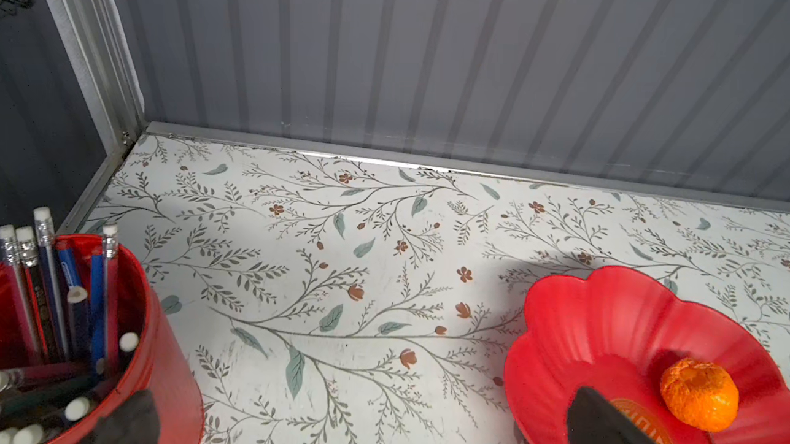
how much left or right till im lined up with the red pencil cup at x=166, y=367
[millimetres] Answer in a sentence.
The off-center distance of the red pencil cup at x=166, y=367 from the gripper centerline is 105 millimeters to the left.
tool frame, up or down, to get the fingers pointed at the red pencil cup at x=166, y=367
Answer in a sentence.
For pointing at the red pencil cup at x=166, y=367, the required vertical shift in the gripper frame is down.
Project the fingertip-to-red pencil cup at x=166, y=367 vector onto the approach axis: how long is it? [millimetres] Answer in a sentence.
Moving straight along its axis, the tool tip reaches the level of the red pencil cup at x=166, y=367 after 99 millimeters.
